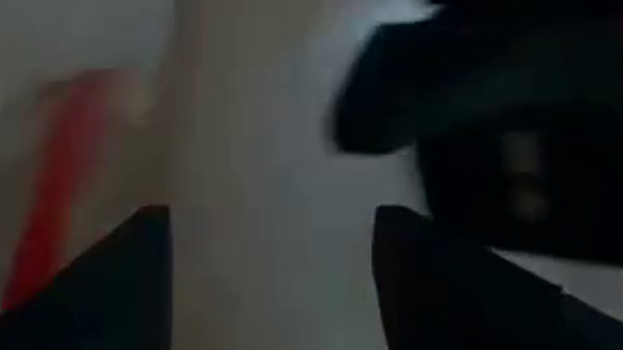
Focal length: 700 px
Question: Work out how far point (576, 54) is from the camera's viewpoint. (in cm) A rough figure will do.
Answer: 16 centimetres

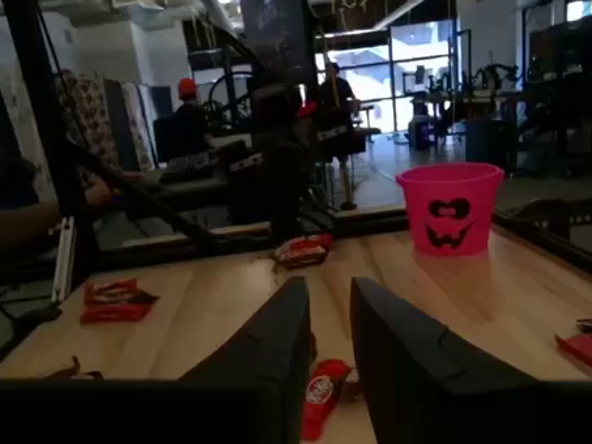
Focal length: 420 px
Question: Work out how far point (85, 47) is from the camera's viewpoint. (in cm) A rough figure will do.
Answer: 449 centimetres

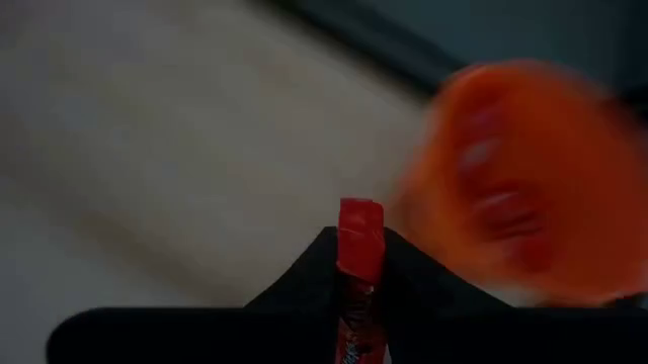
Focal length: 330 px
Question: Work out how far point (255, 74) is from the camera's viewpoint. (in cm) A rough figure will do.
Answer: 30 centimetres

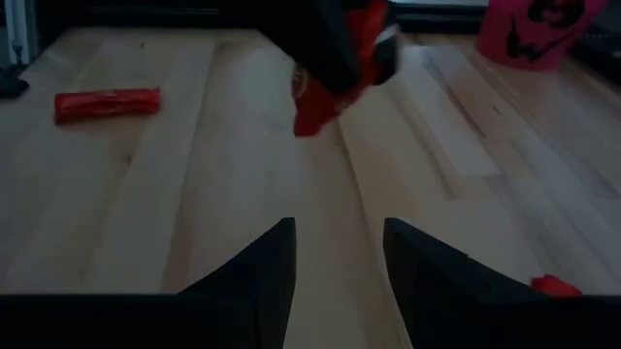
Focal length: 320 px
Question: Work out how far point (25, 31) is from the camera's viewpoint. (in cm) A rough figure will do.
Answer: 35 centimetres

